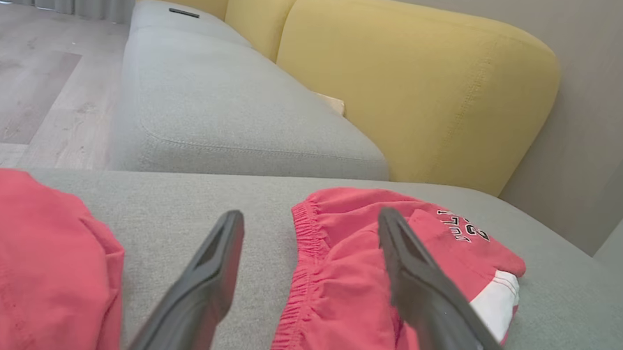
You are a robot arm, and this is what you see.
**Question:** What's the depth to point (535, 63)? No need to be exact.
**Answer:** 72 cm

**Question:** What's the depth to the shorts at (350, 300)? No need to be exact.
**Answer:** 21 cm

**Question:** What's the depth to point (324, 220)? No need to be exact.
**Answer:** 29 cm

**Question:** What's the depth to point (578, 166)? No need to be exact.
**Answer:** 78 cm

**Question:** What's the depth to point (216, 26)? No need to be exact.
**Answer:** 177 cm

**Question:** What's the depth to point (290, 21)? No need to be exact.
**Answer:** 152 cm

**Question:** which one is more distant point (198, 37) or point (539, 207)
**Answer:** point (198, 37)

